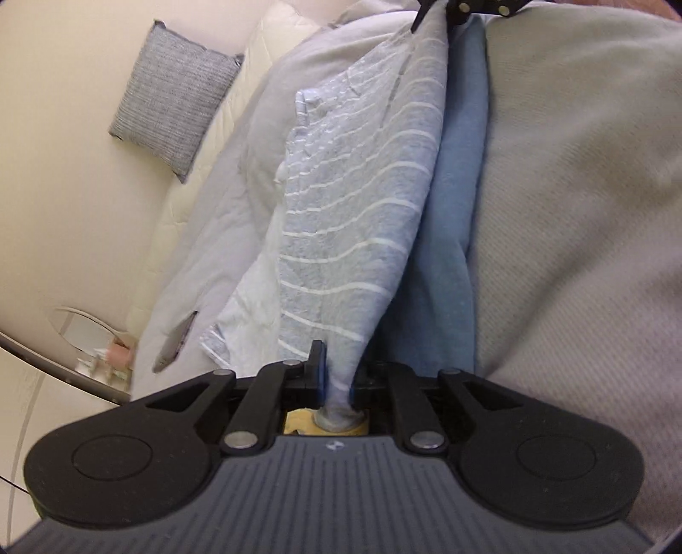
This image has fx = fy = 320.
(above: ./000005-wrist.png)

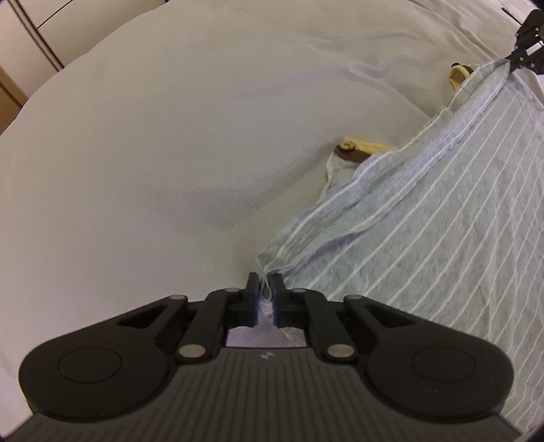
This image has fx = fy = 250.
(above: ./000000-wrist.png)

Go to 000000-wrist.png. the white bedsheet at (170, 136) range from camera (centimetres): 25.4
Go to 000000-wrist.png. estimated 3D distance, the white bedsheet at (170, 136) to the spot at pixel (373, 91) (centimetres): 23.5
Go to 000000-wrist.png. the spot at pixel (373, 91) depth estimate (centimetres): 24.9
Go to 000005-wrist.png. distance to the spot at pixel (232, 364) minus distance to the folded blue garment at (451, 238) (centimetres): 13.0
